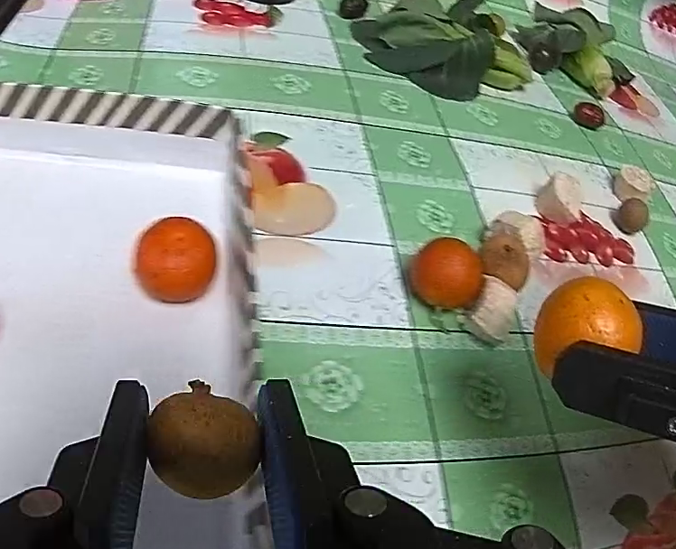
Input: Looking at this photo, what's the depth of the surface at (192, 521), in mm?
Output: 158 millimetres
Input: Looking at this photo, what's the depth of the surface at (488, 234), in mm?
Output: 274 millimetres
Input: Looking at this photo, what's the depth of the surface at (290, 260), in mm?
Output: 243 millimetres
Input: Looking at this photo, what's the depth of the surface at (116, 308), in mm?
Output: 197 millimetres
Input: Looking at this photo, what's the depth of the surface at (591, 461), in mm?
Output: 217 millimetres
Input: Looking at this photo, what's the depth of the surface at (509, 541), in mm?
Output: 76 millimetres
